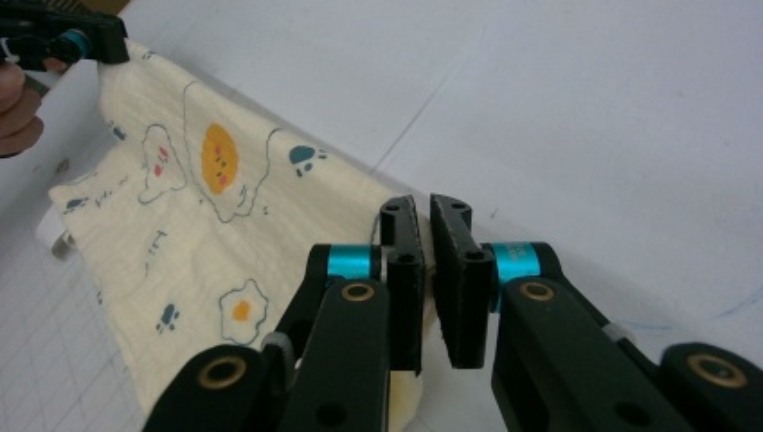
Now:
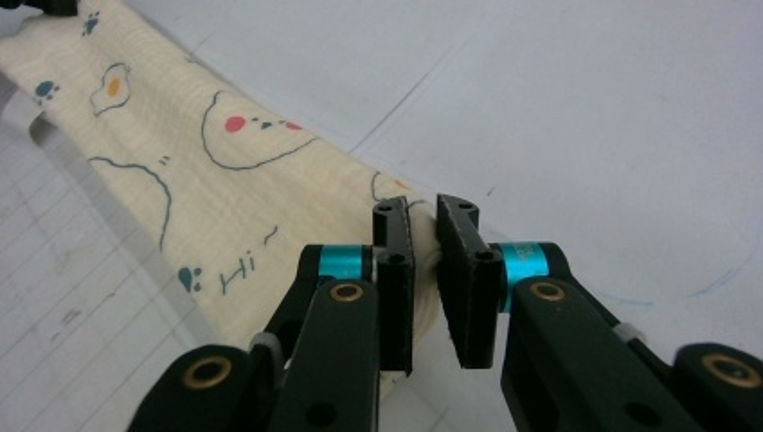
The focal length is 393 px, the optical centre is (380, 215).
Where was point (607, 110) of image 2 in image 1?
[618, 115]
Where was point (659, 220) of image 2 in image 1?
[677, 233]
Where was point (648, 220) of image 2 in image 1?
[665, 234]
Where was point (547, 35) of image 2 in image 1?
[554, 39]
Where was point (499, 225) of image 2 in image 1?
hidden
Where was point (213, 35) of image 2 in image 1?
[246, 80]
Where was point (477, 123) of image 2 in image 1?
[483, 142]
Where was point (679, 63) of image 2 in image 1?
[702, 53]
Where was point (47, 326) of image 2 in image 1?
[123, 354]
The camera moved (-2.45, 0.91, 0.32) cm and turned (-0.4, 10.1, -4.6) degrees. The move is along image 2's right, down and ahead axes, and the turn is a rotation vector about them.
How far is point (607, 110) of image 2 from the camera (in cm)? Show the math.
Same point in image 1: (618, 115)
Lens distortion: small
Without the rotation = (618, 115) rotated by (0.4, -10.1, 4.6) degrees = (538, 136)
Shift in x = 538 − 607 = -69 px
Pixels from centre = 538 − 380 = 158 px
Depth = (focal length × move right − pixels from centre × move ahead) ÷ shift = (393 × (-2.45) − 158 × 0.32) ÷ (-69) = (-962.85 − 50.56) ÷ (-69) = -1013.41 ÷ (-69) = 14.7 cm
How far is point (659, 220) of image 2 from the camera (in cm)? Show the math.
Same point in image 1: (677, 233)
Lens distortion: small
Without the rotation = (677, 233) rotated by (0.4, -10.1, 4.6) degrees = (578, 247)
Shift in x = 578 − 659 = -81 px
Pixels from centre = 578 − 380 = 198 px
Depth = (focal length × move right − pixels from centre × move ahead) ÷ shift = (393 × (-2.45) − 198 × 0.32) ÷ (-81) = (-962.85 − 63.36) ÷ (-81) = -1026.21 ÷ (-81) = 12.7 cm
